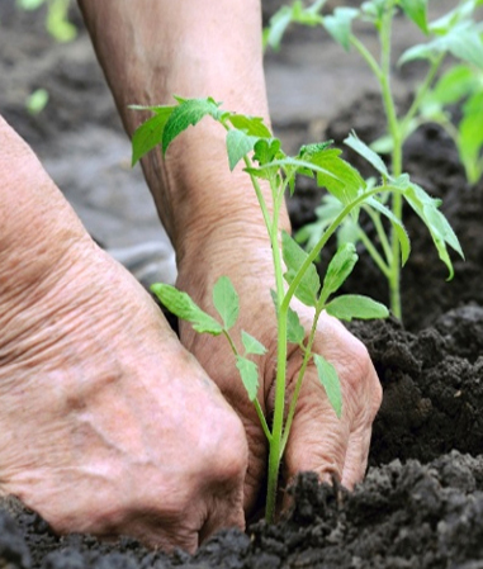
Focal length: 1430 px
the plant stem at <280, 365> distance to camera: 63.9 centimeters
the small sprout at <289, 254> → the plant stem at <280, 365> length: 5.1 centimeters
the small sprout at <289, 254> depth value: 64.8 centimeters
